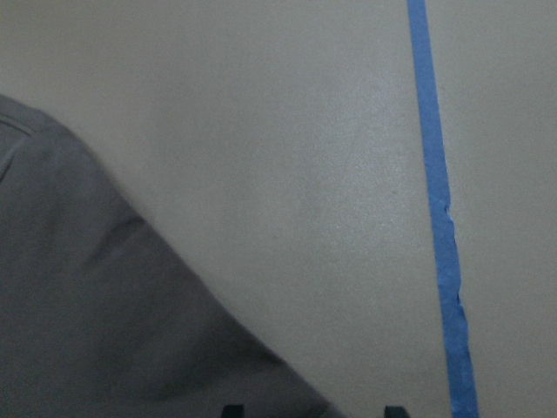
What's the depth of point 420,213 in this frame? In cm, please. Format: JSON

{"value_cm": 18.5}

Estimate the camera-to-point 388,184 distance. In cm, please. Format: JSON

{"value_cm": 19.2}

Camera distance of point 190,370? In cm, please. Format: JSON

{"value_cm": 16.5}

